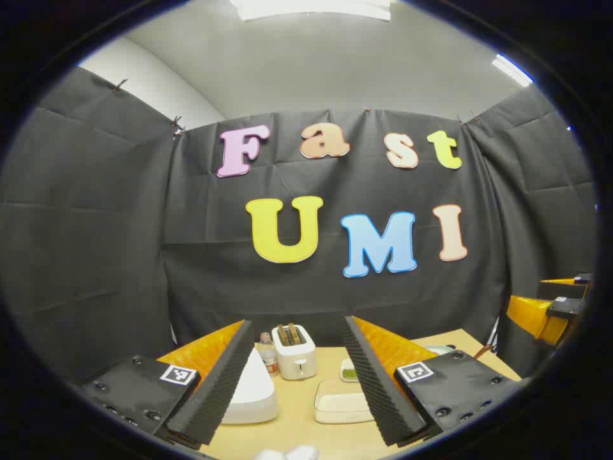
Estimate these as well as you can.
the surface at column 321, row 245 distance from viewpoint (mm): 920
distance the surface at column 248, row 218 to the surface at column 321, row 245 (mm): 377
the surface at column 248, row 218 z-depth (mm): 947
